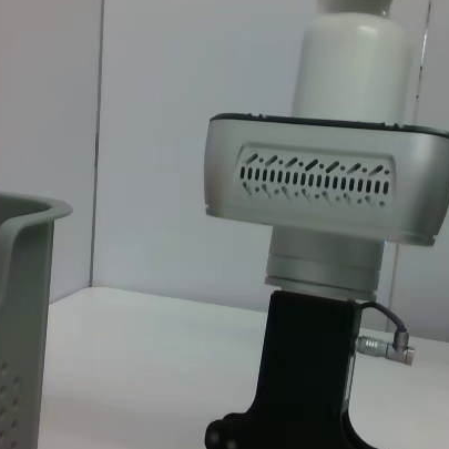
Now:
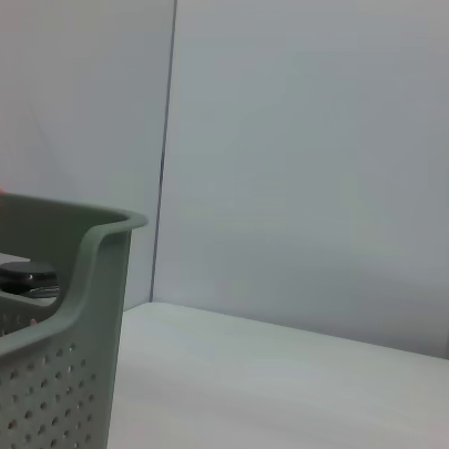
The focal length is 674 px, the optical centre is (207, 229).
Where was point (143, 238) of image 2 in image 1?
[78, 220]
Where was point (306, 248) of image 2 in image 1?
[246, 227]
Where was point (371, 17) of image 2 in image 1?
out of view
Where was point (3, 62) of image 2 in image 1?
out of view
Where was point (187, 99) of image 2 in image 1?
[120, 75]
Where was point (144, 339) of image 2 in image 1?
[83, 327]
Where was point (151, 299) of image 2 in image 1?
[90, 284]
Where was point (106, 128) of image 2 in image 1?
[34, 107]
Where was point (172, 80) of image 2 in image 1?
[102, 56]
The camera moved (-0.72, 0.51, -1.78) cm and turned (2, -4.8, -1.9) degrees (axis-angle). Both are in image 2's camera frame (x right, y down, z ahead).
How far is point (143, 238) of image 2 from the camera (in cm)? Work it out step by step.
In image 1: (78, 220)
Lens distortion: small
With the camera's turn undone = (78, 220) rotated by (-2, 4.8, 1.9) degrees = (136, 240)
Shift in x = 136 − 143 = -7 px, too small to triangulate
Depth by eye ≈ 88.2 cm
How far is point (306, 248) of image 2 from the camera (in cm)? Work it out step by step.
In image 1: (246, 227)
Lens distortion: small
With the camera's turn undone = (246, 227) rotated by (-2, 4.8, 1.9) degrees = (303, 253)
Shift in y = 253 − 248 = 5 px, too small to triangulate
Depth by eye ≈ 84.9 cm
